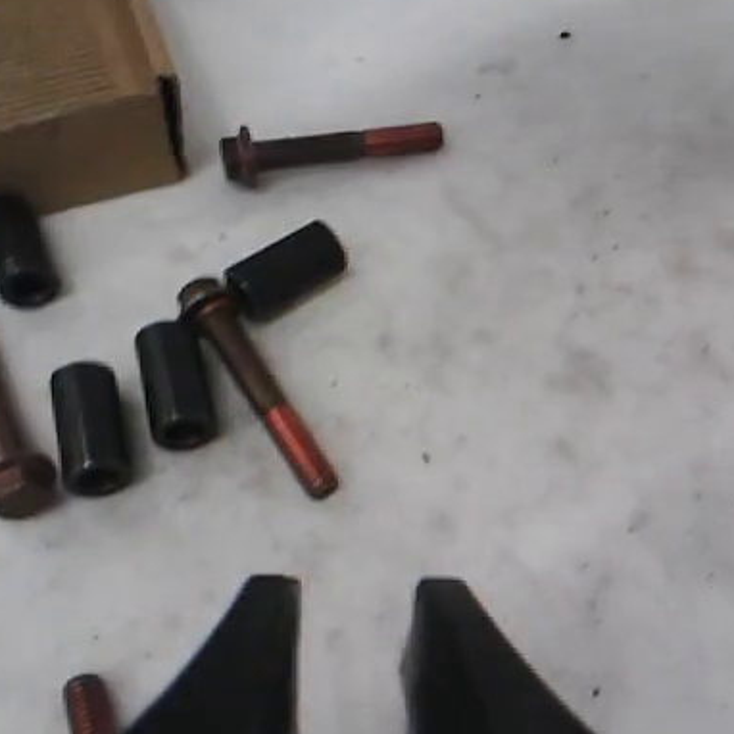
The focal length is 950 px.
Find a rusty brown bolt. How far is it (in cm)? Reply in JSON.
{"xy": [248, 158], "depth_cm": 30.2}
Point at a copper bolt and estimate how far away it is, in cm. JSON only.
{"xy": [89, 706], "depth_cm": 21.2}
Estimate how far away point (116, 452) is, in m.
0.241
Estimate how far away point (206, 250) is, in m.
0.297
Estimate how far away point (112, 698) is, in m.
0.219
